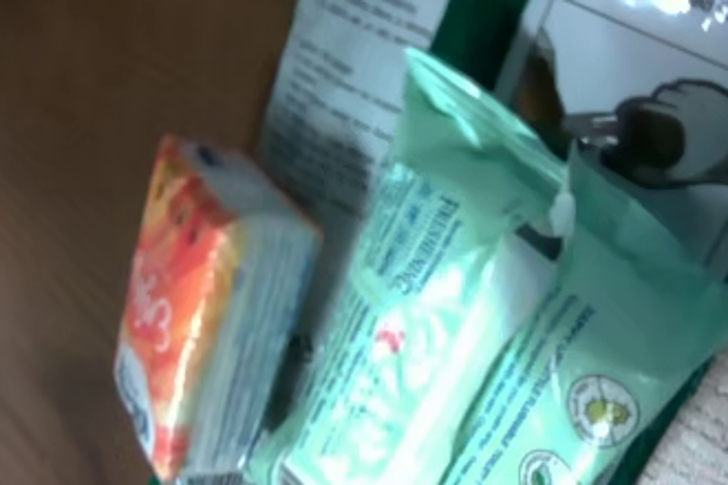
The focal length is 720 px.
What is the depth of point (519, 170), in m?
0.132
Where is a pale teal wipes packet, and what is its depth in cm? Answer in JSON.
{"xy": [634, 318], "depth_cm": 11.7}
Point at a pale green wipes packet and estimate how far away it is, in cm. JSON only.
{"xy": [448, 285], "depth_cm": 13.0}
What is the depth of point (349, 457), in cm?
15.3
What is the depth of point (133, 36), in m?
0.239
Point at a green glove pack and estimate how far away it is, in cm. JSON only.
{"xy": [689, 38], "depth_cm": 12.7}
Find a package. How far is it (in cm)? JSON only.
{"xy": [228, 241], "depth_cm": 15.8}
